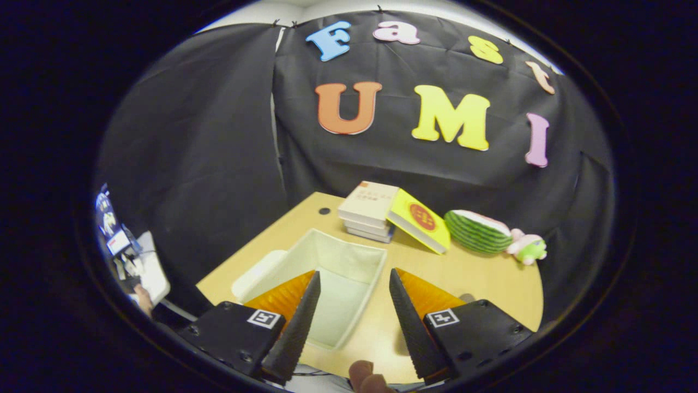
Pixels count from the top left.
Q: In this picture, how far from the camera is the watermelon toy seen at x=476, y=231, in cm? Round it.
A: The watermelon toy seen at x=476, y=231 sits about 51 cm away.
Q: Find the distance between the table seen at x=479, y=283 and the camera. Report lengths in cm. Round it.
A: The table seen at x=479, y=283 sits about 42 cm away.
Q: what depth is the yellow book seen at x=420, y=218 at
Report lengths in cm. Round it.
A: Roughly 60 cm.
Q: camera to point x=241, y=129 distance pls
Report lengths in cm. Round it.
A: Approximately 72 cm.
